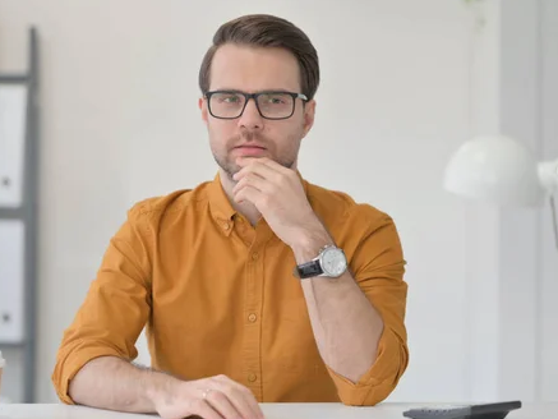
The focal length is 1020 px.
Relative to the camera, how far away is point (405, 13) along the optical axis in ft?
11.4

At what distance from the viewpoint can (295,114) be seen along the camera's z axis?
2.11m

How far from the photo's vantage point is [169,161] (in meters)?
3.41

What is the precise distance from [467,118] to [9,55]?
5.08 feet

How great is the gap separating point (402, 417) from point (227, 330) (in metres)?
0.50

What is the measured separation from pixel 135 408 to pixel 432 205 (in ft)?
6.42

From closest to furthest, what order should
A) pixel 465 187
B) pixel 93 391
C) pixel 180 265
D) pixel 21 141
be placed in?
pixel 465 187, pixel 93 391, pixel 180 265, pixel 21 141

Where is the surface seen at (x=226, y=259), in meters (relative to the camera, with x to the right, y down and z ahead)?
(-0.11, 0.10, 2.11)

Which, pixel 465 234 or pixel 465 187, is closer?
pixel 465 187

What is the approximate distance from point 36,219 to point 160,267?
138cm

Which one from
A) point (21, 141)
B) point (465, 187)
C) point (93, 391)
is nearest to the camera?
point (465, 187)

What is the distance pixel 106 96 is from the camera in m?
3.39

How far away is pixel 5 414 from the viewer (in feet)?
5.33

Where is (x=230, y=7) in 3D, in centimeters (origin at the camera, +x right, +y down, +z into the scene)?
(-16, -69, 346)

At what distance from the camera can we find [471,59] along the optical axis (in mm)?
3474

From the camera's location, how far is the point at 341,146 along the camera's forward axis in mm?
3464

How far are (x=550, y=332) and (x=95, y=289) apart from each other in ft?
5.71

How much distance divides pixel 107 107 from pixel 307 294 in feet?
5.35

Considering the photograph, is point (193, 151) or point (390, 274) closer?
point (390, 274)

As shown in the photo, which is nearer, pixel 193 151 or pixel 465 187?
pixel 465 187

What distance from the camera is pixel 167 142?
3.41 metres

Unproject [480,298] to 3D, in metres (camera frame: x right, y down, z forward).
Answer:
(0.65, 0.29, 3.34)

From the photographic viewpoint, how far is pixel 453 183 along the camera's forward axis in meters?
1.46
